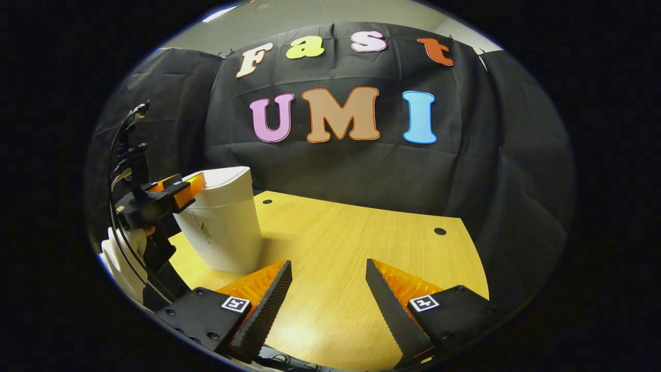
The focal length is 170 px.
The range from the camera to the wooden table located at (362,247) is 0.476m.
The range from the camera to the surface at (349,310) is 0.276m.
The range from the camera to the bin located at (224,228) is 0.309m.
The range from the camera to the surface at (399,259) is 0.414m.
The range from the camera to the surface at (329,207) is 0.728m.
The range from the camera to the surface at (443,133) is 0.538m.
